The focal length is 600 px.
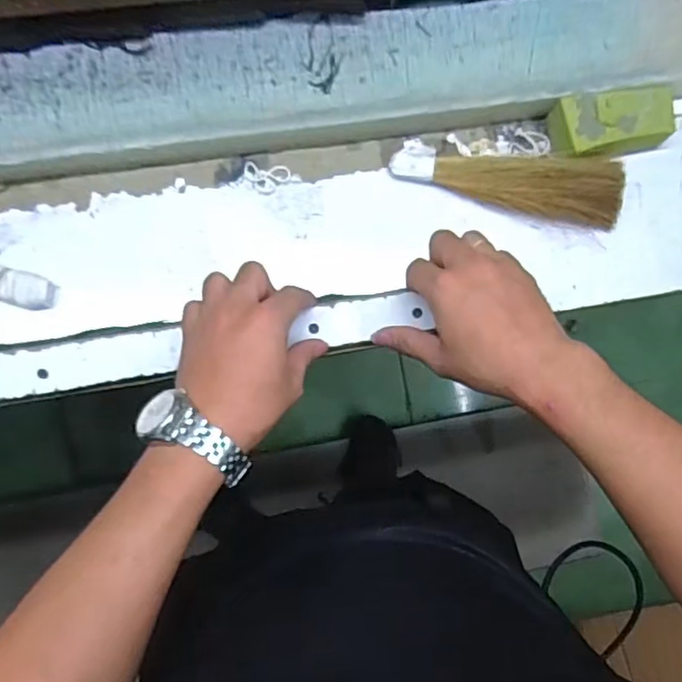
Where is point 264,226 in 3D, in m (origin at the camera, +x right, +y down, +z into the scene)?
(-0.058, -0.086, 0.524)

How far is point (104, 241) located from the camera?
20.69 inches

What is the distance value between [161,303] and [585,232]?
361 mm

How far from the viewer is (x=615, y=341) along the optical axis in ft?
5.233

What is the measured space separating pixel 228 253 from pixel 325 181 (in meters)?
0.100

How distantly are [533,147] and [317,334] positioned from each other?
243 mm

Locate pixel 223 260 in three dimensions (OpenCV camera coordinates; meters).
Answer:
(-0.090, -0.058, 0.519)

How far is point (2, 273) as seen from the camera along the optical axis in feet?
1.665

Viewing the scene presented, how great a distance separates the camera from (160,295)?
0.517 m

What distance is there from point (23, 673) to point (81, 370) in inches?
9.45

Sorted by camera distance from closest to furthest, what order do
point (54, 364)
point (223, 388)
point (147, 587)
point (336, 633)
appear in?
point (336, 633) < point (147, 587) < point (223, 388) < point (54, 364)

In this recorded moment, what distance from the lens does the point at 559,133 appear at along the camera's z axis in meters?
0.524

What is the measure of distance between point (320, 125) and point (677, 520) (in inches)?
15.19

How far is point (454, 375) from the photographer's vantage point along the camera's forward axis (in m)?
0.426

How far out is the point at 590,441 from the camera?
0.363m

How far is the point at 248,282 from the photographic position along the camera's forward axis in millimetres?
454

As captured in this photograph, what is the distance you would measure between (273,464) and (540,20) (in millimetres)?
1037

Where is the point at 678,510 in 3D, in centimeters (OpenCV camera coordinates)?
(20.9, 10.3, 33.5)

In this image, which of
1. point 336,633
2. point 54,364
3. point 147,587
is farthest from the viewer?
point 54,364

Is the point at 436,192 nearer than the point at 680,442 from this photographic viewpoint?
No

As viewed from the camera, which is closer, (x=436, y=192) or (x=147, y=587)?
(x=147, y=587)

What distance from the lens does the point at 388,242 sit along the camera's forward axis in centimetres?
53.3

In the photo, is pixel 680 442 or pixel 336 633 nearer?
pixel 336 633
